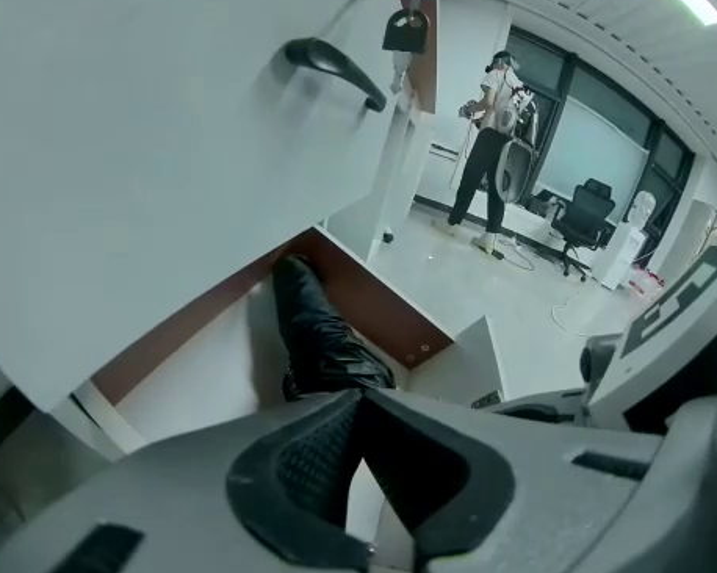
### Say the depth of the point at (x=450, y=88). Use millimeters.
~1936 mm

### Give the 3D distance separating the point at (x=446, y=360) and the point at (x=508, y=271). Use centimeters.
~162.7 cm

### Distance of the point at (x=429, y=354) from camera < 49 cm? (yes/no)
yes

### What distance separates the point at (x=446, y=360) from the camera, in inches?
~12.4 in

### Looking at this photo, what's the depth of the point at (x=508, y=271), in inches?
~62.7 in

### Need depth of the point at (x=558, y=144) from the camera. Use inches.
~83.4 in

